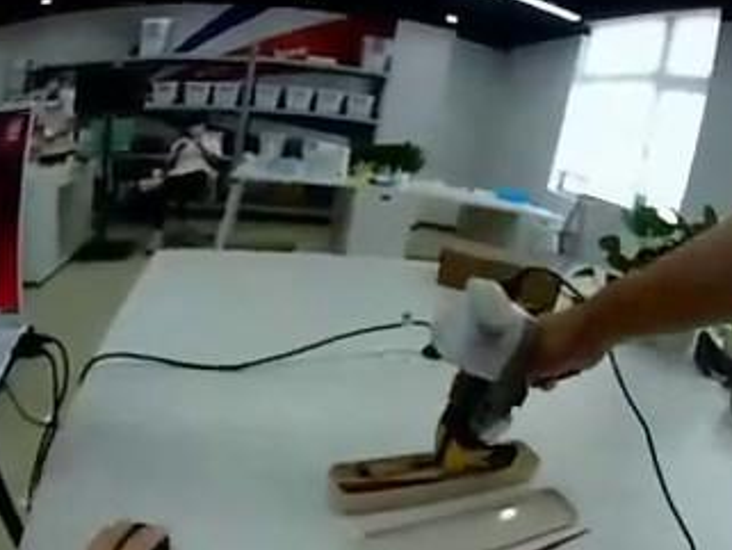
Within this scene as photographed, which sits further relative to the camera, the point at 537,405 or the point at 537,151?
the point at 537,151

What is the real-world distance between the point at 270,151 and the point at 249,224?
110.6 centimetres

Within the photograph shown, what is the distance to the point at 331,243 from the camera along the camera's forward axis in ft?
12.57

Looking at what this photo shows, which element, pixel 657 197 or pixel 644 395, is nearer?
pixel 644 395

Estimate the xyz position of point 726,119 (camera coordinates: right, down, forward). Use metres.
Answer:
(2.186, -1.143, 2.355)

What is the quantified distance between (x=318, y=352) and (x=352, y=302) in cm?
24.5

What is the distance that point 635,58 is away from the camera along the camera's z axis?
3.44 m

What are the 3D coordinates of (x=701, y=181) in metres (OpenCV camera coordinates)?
(2.096, -0.723, 2.551)

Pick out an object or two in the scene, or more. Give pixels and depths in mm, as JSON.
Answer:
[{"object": "case", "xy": [395, 484], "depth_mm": 437}]

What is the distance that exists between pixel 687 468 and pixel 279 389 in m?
0.57

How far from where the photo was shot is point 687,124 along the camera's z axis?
2818 mm

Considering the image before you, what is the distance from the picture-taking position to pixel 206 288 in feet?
3.10

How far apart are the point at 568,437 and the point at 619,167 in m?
3.65

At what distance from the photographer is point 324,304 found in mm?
934

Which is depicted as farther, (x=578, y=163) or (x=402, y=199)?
(x=578, y=163)

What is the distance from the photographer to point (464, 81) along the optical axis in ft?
19.00

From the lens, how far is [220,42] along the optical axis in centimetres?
533.9

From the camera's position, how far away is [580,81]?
13.700ft
